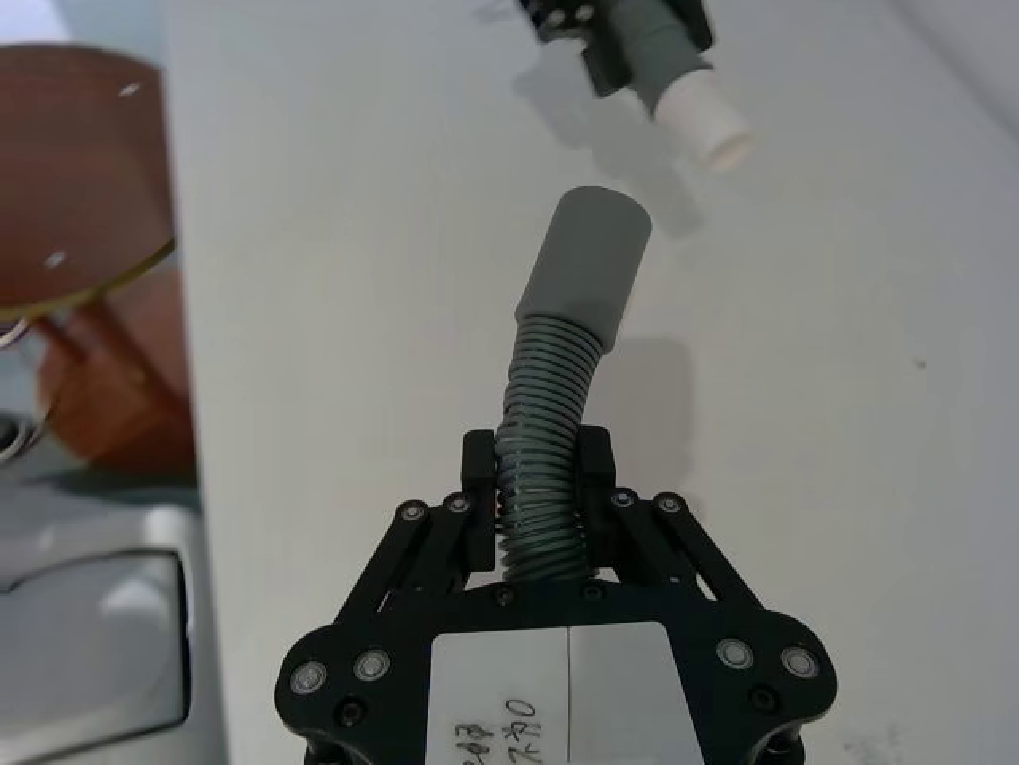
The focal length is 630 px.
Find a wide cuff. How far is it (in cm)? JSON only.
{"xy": [586, 265], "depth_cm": 16.5}
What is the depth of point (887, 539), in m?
0.256
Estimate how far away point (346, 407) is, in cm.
24.0
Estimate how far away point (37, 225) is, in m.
0.556
